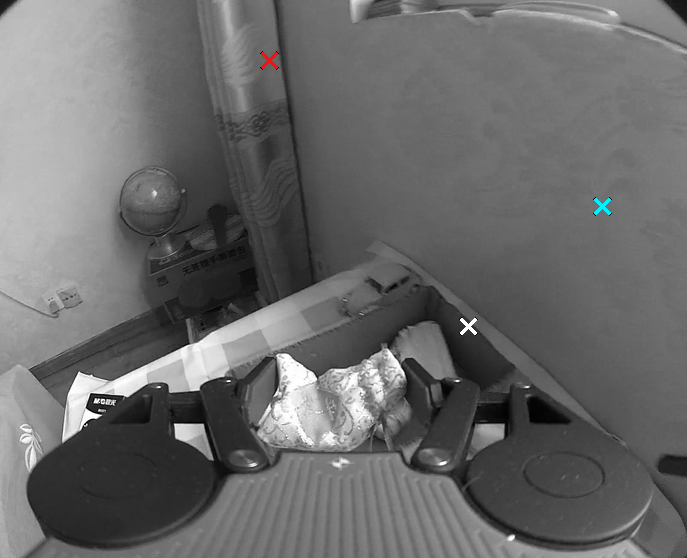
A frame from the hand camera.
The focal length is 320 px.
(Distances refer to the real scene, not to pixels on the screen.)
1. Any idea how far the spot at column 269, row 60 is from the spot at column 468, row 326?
Measured in 3D, the distance from the spot at column 269, row 60 to the spot at column 468, row 326 is 654 mm.
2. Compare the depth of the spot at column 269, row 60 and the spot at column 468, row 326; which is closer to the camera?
Out of the spot at column 269, row 60 and the spot at column 468, row 326, closest to the camera is the spot at column 468, row 326.
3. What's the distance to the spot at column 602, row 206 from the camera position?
Relative to the camera, the spot at column 602, row 206 sits at a depth of 195 mm.
